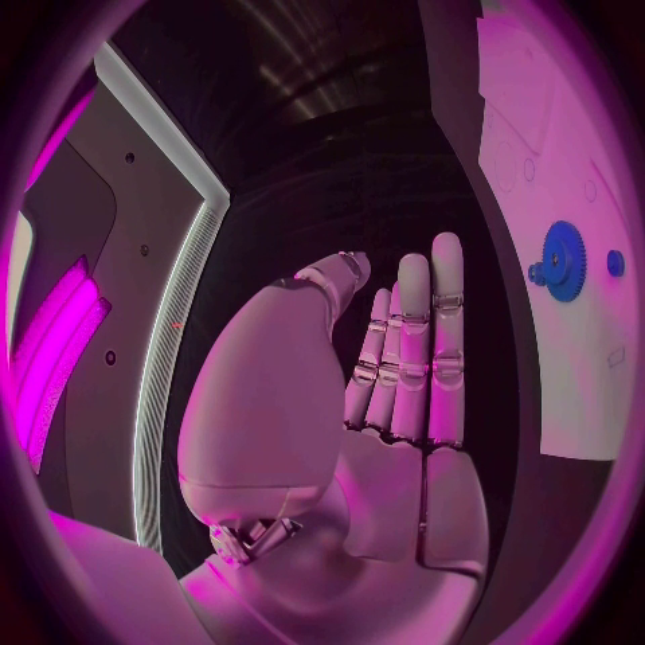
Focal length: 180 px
What distance is the surface at (341, 136) from the camera at?
Close to 42.1 inches.

From the camera, how far is the surface at (178, 187)?
About 44.3 inches from the camera.

As seen in the photo, which lies farther from the camera: the surface at (194, 168) or the surface at (484, 307)?
It's the surface at (194, 168).

The surface at (188, 238) vs the surface at (379, 190): how much deeper into the scene is the first?
The surface at (188, 238) is farther by 17.2 inches.

Estimate how far from the lens the surface at (285, 147) is.
About 47.1 inches from the camera.

What distance separates the surface at (341, 136) from the surface at (188, 238)?
Close to 55.5 inches.

